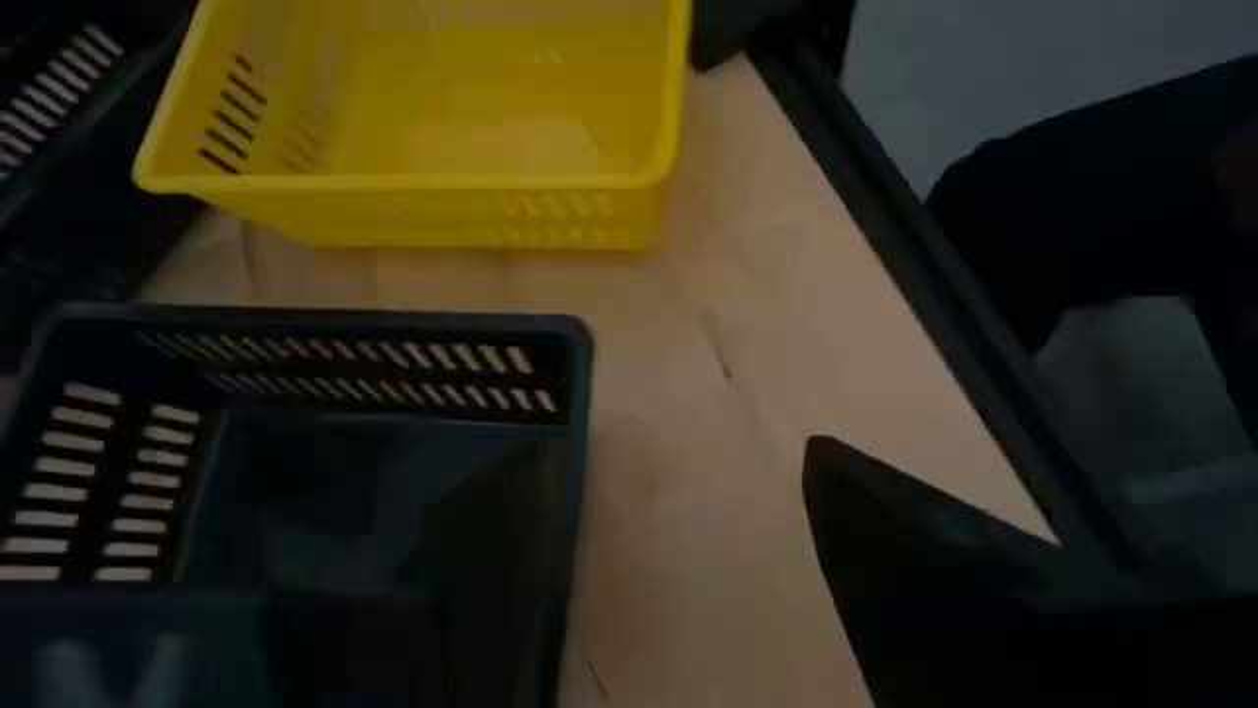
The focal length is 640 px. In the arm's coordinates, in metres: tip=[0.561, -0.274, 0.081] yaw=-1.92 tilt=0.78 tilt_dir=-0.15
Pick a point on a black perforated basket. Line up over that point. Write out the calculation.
Black perforated basket: at (317, 463)
Going straight down, the gripper lands at: (722, 529)
Gap right in the image ≈ -0.129 m
Gap up in the image ≈ 0.026 m
Image right, in the arm's axes = (cos(yaw), sin(yaw)) = (cos(-1.92), sin(-1.92)) = (-0.342, -0.940)
Image up, in the arm's axes = (-sin(yaw), cos(yaw)) = (0.940, -0.342)
Move = gap right × image right + gap up × image up = -0.129 × (-0.342, -0.940) + 0.026 × (0.940, -0.342) = (0.069, 0.112) m
New position = tip + move = (0.561, -0.274) + (0.069, 0.112) = (0.630, -0.162) m
Distance to move = √(0.069² + 0.112²) = 0.132 m
Lined up before the move (within 0.02 m)? 0.132 ≥ 0.02, so no
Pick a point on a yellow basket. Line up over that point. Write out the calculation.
Yellow basket: at (374, 120)
Going straight down, the gripper lands at: (722, 529)
Gap right in the image ≈ -0.121 m
Gap up in the image ≈ 0.154 m
Image right, in the arm's axes = (cos(yaw), sin(yaw)) = (cos(-1.92), sin(-1.92)) = (-0.342, -0.940)
Image up, in the arm's axes = (-sin(yaw), cos(yaw)) = (0.940, -0.342)
Move = gap right × image right + gap up × image up = -0.121 × (-0.342, -0.940) + 0.154 × (0.940, -0.342) = (0.186, 0.061) m
New position = tip + move = (0.561, -0.274) + (0.186, 0.061) = (0.747, -0.213) m
Distance to move = √(0.186² + 0.061²) = 0.196 m
Lined up before the move (within 0.02 m)? 0.196 ≥ 0.02, so no
